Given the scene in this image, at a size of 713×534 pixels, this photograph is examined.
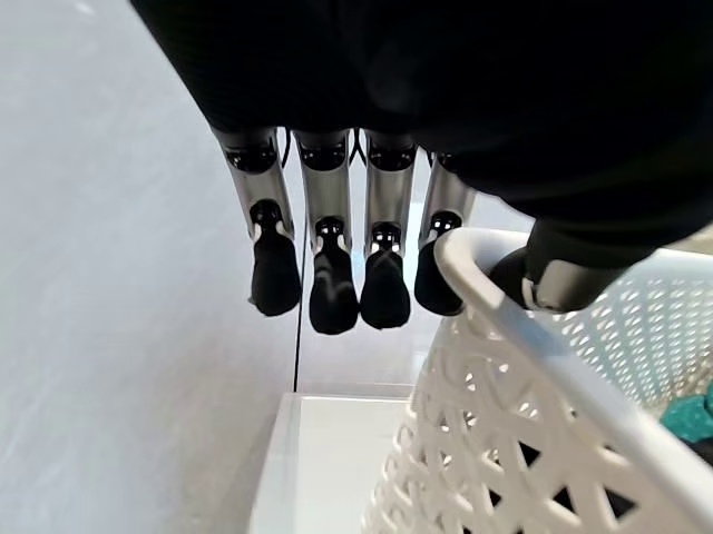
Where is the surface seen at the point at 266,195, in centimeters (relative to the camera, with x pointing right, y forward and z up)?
(-3.3, 11.7, 3.1)

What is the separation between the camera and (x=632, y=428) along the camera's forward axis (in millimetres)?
70

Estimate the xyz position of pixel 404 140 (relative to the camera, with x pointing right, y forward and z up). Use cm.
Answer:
(1.1, 9.8, 4.1)

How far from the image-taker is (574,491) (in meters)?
0.078

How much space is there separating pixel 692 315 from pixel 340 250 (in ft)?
1.029

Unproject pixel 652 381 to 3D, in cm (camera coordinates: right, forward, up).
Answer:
(25.9, 31.4, -8.5)

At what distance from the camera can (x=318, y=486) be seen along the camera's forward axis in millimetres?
357

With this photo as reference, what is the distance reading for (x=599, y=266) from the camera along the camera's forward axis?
0.249 ft

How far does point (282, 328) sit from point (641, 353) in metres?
0.532

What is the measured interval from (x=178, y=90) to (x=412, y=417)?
2.362 feet

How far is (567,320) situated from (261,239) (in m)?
0.192

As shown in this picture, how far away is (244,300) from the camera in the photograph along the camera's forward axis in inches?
25.26

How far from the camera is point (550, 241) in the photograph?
76 mm

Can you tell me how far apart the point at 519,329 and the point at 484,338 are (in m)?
0.018

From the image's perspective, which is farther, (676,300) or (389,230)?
(676,300)

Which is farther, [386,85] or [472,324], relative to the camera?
[472,324]

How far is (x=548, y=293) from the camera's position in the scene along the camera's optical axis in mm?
85

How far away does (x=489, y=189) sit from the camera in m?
0.071

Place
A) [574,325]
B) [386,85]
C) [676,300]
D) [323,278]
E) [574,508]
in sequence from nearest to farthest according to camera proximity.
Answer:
[386,85] < [574,508] < [323,278] < [574,325] < [676,300]

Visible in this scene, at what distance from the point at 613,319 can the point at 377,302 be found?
213mm

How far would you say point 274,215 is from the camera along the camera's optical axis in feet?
0.391

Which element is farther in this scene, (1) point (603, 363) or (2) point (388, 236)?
(1) point (603, 363)

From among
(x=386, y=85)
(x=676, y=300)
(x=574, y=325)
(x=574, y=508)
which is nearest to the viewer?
(x=386, y=85)
